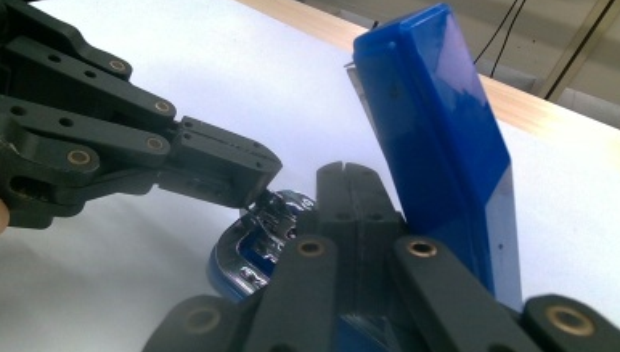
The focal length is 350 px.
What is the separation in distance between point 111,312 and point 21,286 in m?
0.041

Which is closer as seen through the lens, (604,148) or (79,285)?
(79,285)

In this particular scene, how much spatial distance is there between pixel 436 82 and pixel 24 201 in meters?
0.101

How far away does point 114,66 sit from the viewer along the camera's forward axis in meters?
0.121

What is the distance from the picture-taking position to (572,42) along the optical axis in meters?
1.062

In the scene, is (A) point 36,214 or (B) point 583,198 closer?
(A) point 36,214

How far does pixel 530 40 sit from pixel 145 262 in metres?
1.336

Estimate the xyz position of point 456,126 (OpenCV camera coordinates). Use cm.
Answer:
(3.1, -1.1, 7.4)

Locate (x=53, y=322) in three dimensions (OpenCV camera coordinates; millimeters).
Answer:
(-100, 57, 137)

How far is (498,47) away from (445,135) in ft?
4.286

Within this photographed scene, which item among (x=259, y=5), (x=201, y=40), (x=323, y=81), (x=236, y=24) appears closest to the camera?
(x=323, y=81)

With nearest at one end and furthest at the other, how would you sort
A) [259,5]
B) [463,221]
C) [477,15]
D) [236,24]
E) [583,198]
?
[463,221], [583,198], [236,24], [259,5], [477,15]

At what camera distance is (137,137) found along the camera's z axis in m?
0.103

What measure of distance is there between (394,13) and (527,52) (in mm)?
481

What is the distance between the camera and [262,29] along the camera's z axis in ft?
1.050

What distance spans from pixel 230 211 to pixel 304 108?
0.323 feet

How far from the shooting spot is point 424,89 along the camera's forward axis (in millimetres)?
72

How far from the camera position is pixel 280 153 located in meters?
0.211

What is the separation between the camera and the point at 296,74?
0.272 metres

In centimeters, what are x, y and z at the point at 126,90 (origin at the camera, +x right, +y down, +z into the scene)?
(-6.0, -2.8, 11.4)

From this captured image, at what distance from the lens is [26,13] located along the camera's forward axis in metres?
0.109

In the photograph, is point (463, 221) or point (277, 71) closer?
point (463, 221)

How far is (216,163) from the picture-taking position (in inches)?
4.69
